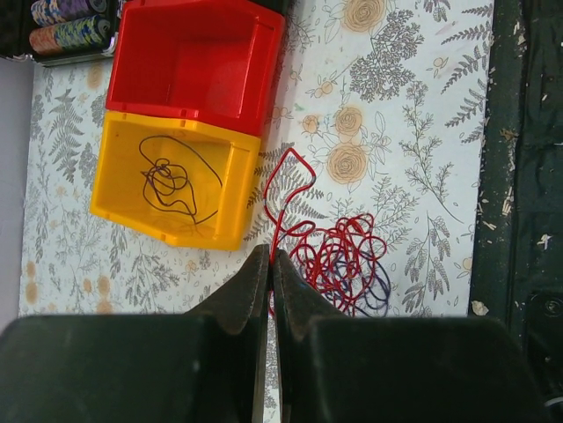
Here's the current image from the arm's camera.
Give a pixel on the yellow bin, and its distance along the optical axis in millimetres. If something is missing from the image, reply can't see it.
(212, 231), 385 millimeters
